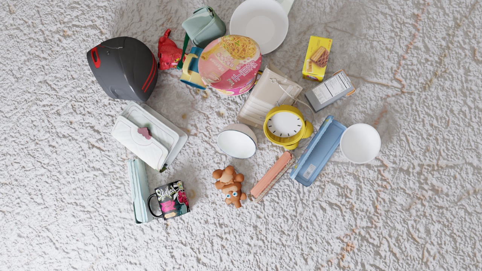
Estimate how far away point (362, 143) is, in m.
0.937
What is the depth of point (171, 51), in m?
1.031
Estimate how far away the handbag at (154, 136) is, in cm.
104.9
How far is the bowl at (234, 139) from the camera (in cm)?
100.2
